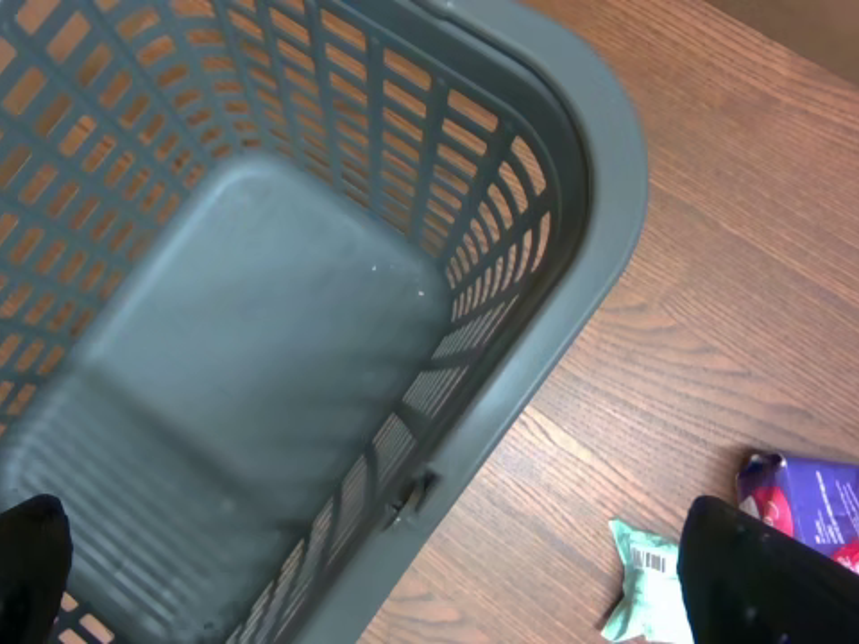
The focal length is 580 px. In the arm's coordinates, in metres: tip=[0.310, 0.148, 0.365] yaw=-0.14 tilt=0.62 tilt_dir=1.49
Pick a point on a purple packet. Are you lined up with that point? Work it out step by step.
Purple packet: pixel (852, 510)
Where the gripper would land if lowered vertically: (382, 443)
Error right in the image ≈ 0.310 m
Error up in the image ≈ -0.040 m
Image right, in the arm's axes = (cos(yaw), sin(yaw)) = (cos(-0.14), sin(-0.14)) = (0.990, -0.140)
Image up, in the arm's axes = (-sin(yaw), cos(yaw)) = (0.140, 0.990)
Move = error right × image right + error up × image up = 0.310 × (0.990, -0.140) + (-0.040) × (0.140, 0.990) = (0.301, -0.083) m
New position = tip + move = (0.310, 0.148) + (0.301, -0.083) = (0.611, 0.065) m
Length of the move = √(0.301² + (-0.083)²) = 0.312 m
Lined up (within 0.02 m)? 0.312 ≥ 0.02, so no
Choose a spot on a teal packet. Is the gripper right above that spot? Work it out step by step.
Teal packet: pixel (654, 551)
Where the gripper would land if lowered vertically: (382, 443)
Error right in the image ≈ 0.046 m
Error up in the image ≈ -0.003 m
Image right, in the arm's axes = (cos(yaw), sin(yaw)) = (cos(-0.14), sin(-0.14)) = (0.990, -0.140)
Image up, in the arm's axes = (-sin(yaw), cos(yaw)) = (0.140, 0.990)
Move = error right × image right + error up × image up = 0.046 × (0.990, -0.140) + (-0.003) × (0.140, 0.990) = (0.045, -0.009) m
New position = tip + move = (0.310, 0.148) + (0.045, -0.009) = (0.355, 0.139) m
Length of the move = √(0.045² + (-0.009)²) = 0.046 m
Lined up (within 0.02 m)? 0.046 ≥ 0.02, so no
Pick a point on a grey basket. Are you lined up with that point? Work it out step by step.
Grey basket: pixel (247, 372)
Where the gripper would land if lowered vertically: (382, 443)
Error right in the image ≈ -0.106 m
Error up in the image ≈ 0.053 m
Image right, in the arm's axes = (cos(yaw), sin(yaw)) = (cos(-0.14), sin(-0.14)) = (0.990, -0.140)
Image up, in the arm's axes = (-sin(yaw), cos(yaw)) = (0.140, 0.990)
Move = error right × image right + error up × image up = -0.106 × (0.990, -0.140) + 0.053 × (0.140, 0.990) = (-0.098, 0.067) m
New position = tip + move = (0.310, 0.148) + (-0.098, 0.067) = (0.212, 0.215) m
Length of the move = √((-0.098)² + 0.067²) = 0.119 m
Lined up (within 0.02 m)? 0.119 ≥ 0.02, so no
